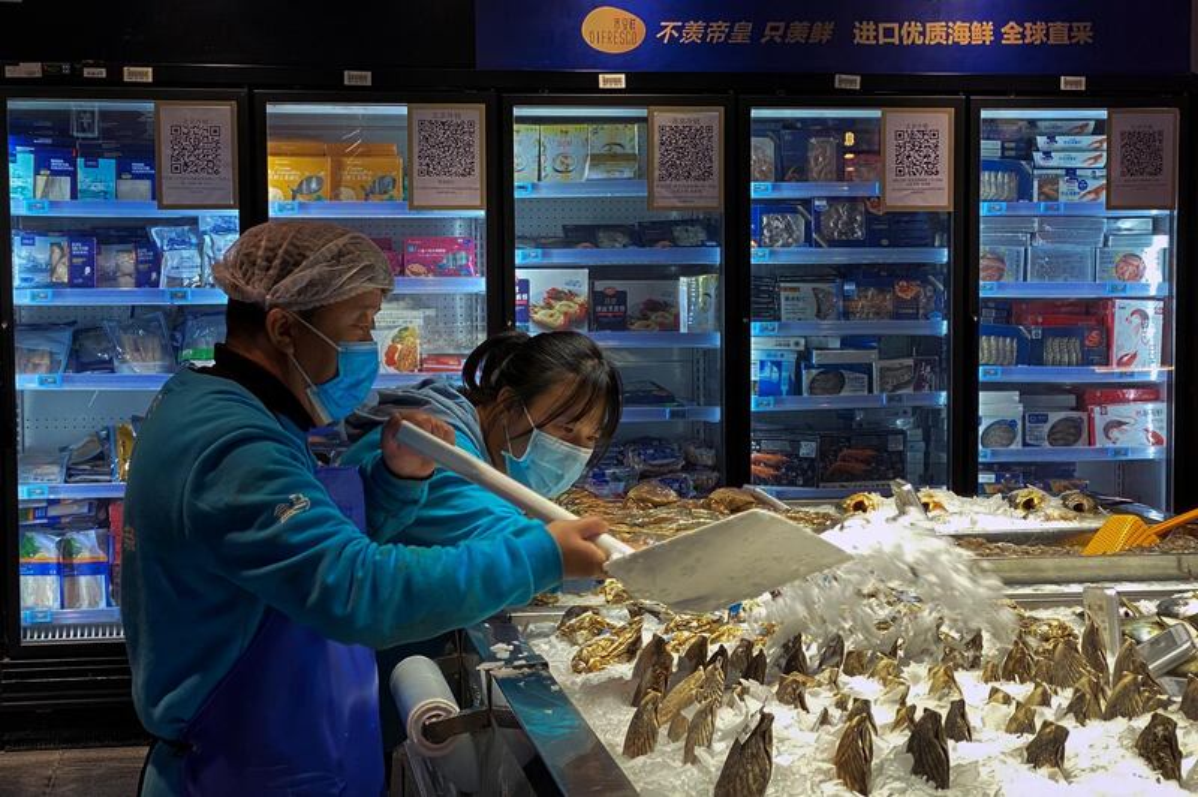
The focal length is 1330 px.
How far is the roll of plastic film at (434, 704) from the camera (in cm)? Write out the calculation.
Edge pixels: (403, 659), (459, 796)
Real size ~ 20.3 cm
Size in the image = sqrt((459 - 403)**2 + (796 - 659)**2) = 148 px
Distance = focal length * real size / size in the image = 1330 * 20.3 / 148 = 182.4 cm
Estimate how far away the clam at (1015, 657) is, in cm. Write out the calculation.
Edge pixels: (1019, 637), (1019, 683)
Real size ~ 6.7 cm
Size in the image = 683 - 637 = 46 px
Distance = focal length * real size / size in the image = 1330 * 6.7 / 46 = 193.7 cm
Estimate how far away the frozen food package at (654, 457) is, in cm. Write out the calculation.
Edge pixels: (623, 460), (683, 452)
Real size ~ 23.7 cm
Size in the image = sqrt((683 - 623)**2 + (460 - 452)**2) = 61 px
Distance = focal length * real size / size in the image = 1330 * 23.7 / 61 = 516.7 cm
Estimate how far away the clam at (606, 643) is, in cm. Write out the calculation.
Edge pixels: (570, 666), (642, 635)
Real size ~ 12.1 cm
Size in the image = sqrt((642 - 570)**2 + (666 - 635)**2) = 78 px
Distance = focal length * real size / size in the image = 1330 * 12.1 / 78 = 206.3 cm
